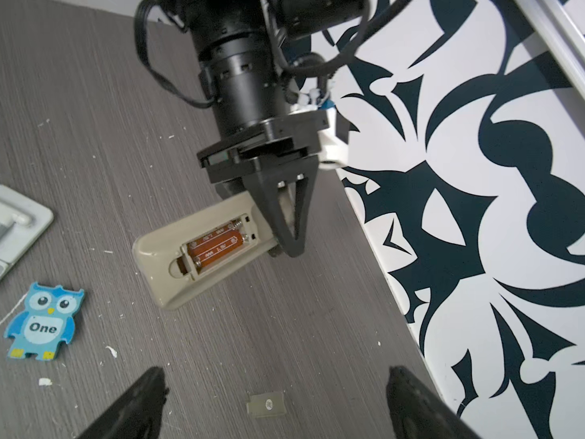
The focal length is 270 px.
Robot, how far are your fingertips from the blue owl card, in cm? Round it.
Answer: 31
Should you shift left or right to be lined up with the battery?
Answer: left
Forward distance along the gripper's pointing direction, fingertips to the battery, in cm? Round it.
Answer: 11
